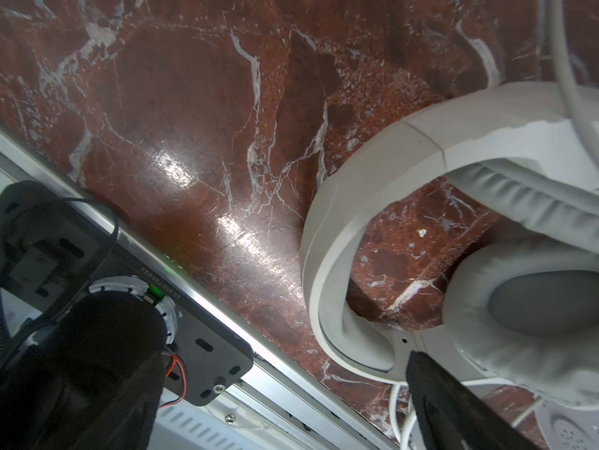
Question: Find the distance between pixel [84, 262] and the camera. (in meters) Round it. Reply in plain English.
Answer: Its depth is about 0.15 meters.

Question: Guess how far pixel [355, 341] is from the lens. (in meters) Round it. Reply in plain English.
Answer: Around 0.18 meters.

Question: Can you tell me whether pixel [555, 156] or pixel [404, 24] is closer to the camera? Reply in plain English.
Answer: Pixel [555, 156], by the look of it.

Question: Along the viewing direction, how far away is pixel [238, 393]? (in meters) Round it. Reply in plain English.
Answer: About 0.23 meters from the camera.

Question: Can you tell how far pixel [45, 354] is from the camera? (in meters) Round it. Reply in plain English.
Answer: 0.11 meters or so.

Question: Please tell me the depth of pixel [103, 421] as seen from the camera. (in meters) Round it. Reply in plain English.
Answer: 0.06 meters or so.

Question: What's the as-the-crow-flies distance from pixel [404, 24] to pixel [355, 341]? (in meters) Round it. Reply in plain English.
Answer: Looks like 0.18 meters.

